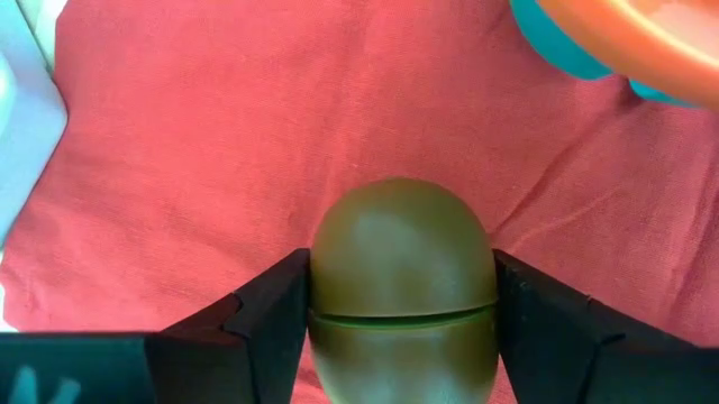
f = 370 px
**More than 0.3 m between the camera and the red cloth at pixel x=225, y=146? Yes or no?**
No.

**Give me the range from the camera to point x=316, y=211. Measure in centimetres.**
Approx. 11.9 cm.

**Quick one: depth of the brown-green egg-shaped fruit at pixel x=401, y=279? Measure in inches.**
Approx. 3.1 in.

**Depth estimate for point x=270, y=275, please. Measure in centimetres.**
Approx. 8.3 cm.

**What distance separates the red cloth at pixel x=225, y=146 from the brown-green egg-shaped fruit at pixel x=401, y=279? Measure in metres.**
Approx. 0.076 m.

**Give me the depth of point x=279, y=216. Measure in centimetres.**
Approx. 11.9 cm.

